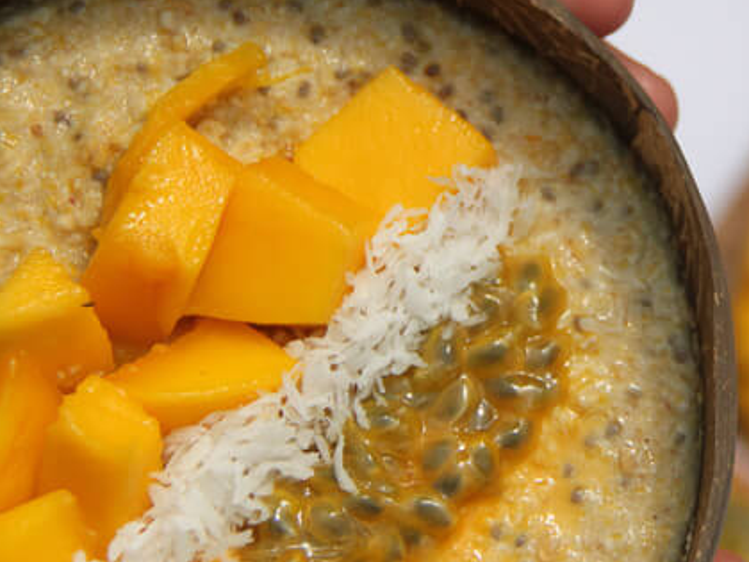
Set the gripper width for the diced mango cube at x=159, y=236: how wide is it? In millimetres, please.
14 millimetres

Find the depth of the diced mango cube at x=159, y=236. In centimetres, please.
35.0 centimetres

